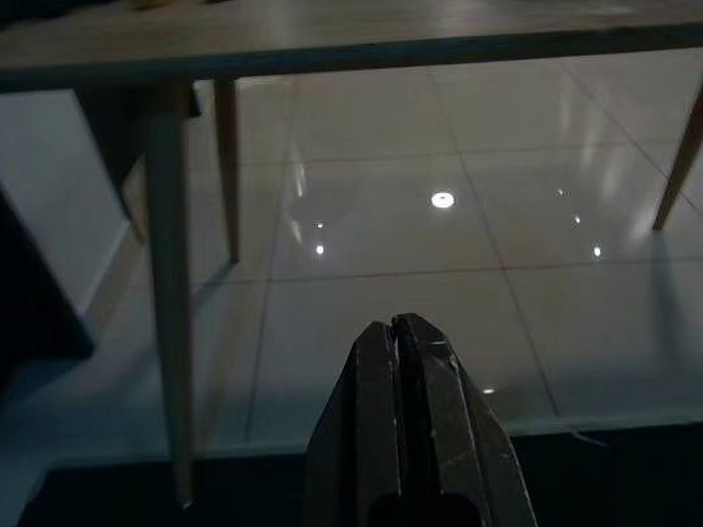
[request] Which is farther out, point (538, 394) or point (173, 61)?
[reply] point (538, 394)
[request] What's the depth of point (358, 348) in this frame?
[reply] about 9.3 cm
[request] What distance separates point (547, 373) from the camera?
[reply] about 103.6 cm
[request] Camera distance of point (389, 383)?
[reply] about 8.3 cm
